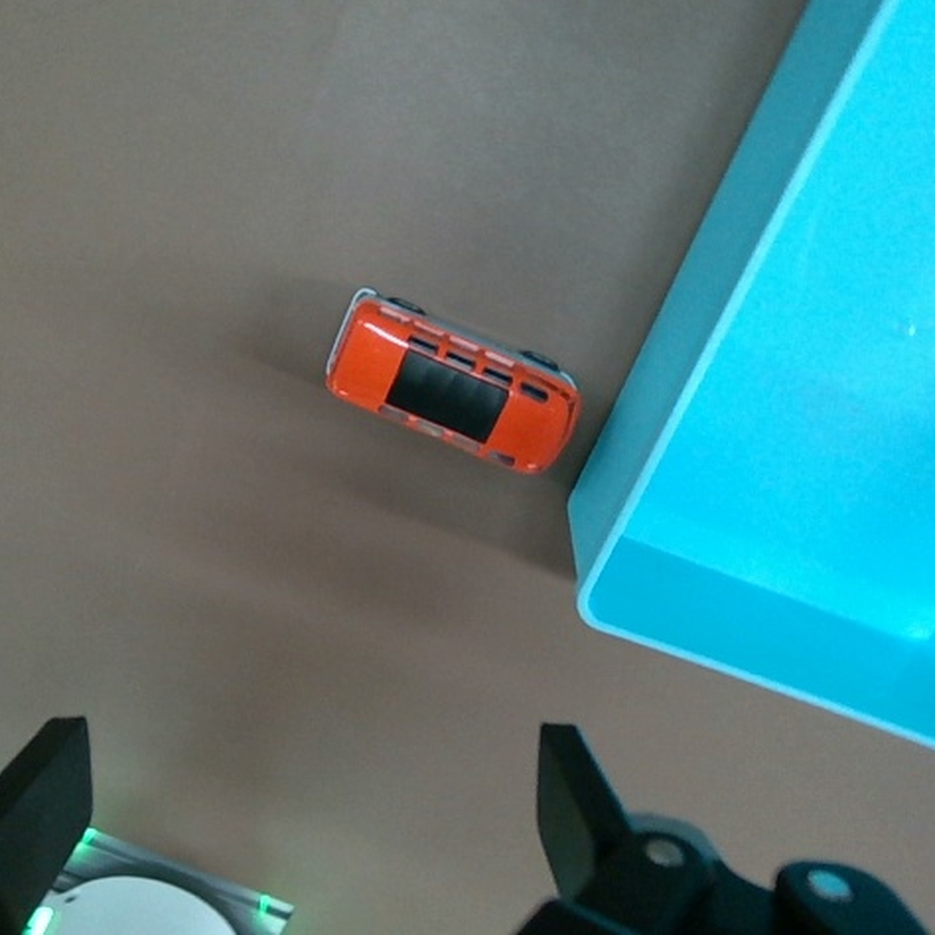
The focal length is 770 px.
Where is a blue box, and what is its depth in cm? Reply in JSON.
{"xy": [786, 500], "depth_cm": 39.5}
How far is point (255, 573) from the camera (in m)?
0.44
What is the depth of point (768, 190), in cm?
26.6
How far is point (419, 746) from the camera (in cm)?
46.6
